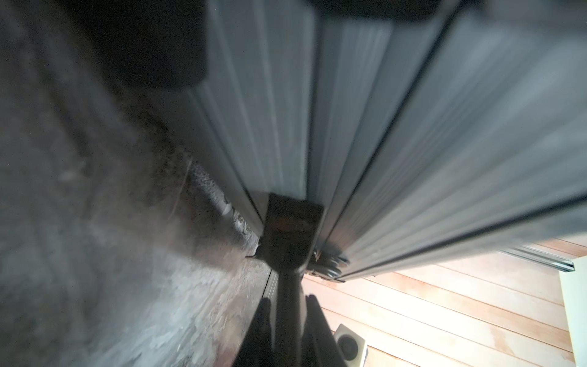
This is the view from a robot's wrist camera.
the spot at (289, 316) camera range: 6.7 cm
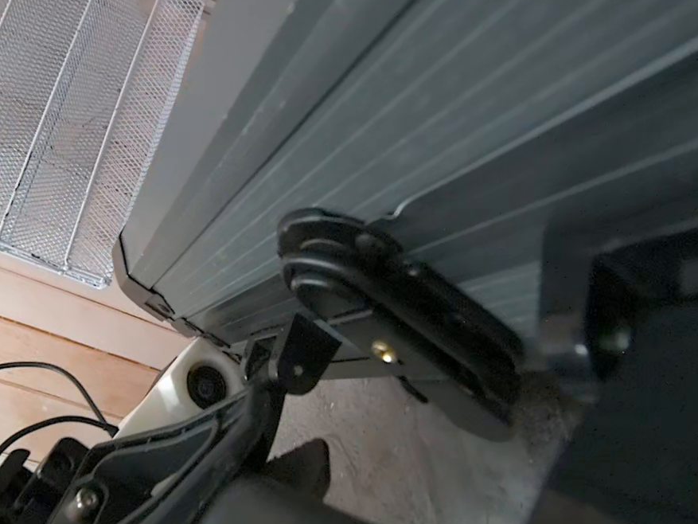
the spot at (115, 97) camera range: 55.9 cm
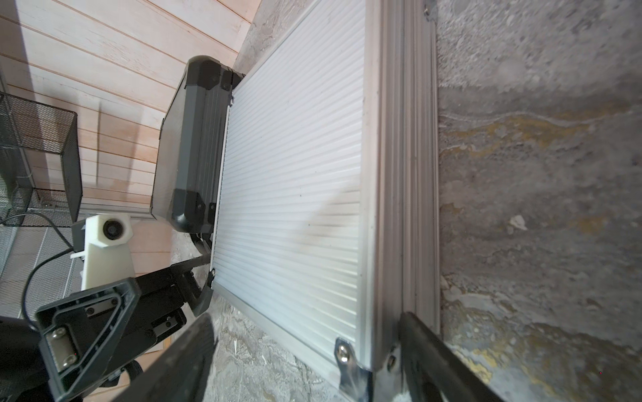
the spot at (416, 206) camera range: 11.2 cm
